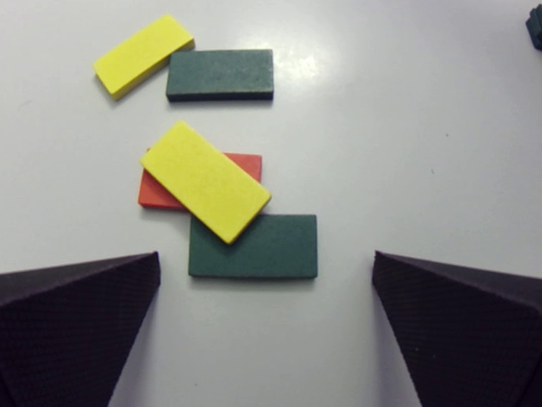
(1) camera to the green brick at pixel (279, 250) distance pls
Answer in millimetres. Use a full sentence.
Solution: In camera coordinates, the green brick at pixel (279, 250) has a depth of 115 millimetres.
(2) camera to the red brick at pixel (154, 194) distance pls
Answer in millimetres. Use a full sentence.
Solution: The distance from the camera to the red brick at pixel (154, 194) is 117 millimetres.
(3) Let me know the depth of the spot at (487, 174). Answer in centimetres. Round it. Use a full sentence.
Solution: The spot at (487, 174) is at a depth of 13 centimetres.
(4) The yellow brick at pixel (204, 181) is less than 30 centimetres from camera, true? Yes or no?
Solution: Yes.
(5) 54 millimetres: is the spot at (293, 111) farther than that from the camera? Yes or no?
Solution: Yes.
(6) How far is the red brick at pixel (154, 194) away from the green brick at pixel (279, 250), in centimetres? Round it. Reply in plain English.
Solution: Straight-line distance, the red brick at pixel (154, 194) to the green brick at pixel (279, 250): 5 centimetres.
